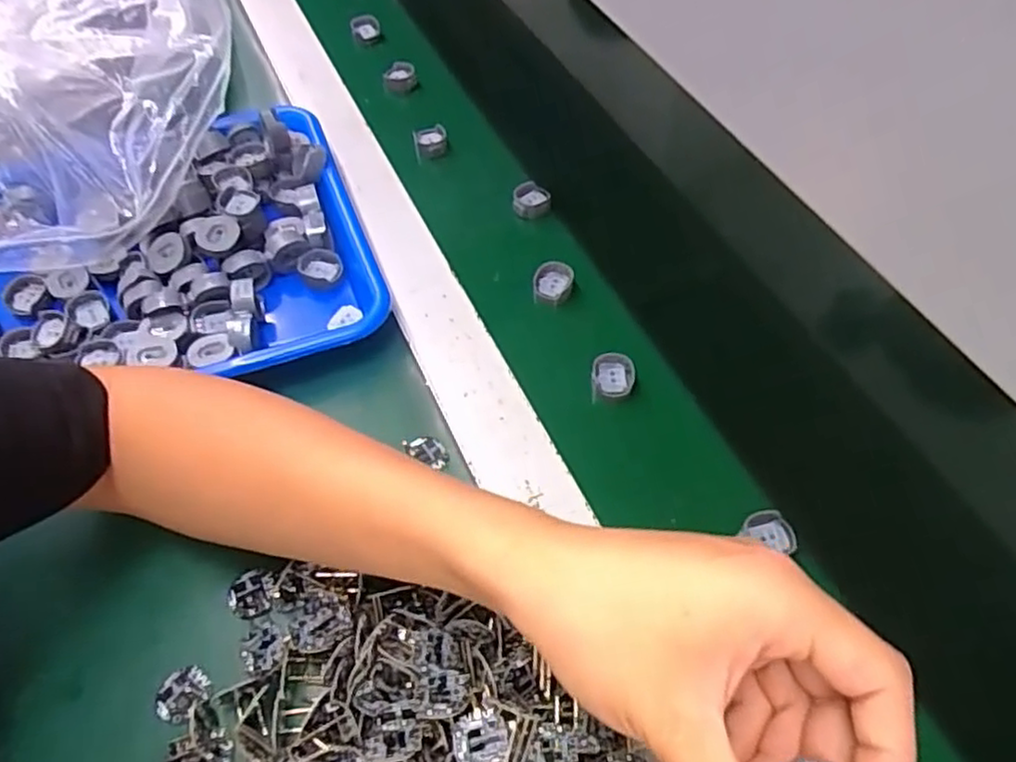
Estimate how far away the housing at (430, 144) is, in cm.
58.4
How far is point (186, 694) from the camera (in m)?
0.323
